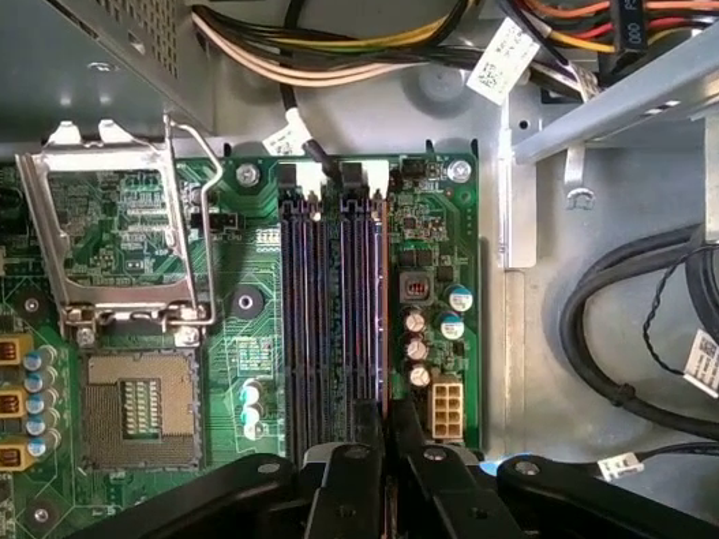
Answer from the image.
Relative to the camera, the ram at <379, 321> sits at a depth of 171 mm.
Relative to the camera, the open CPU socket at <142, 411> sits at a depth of 184 mm.
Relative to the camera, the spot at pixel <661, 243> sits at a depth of 189 mm.
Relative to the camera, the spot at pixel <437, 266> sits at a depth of 185 mm.
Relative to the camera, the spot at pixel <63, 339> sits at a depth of 179 mm.
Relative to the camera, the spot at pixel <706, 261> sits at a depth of 172 mm.
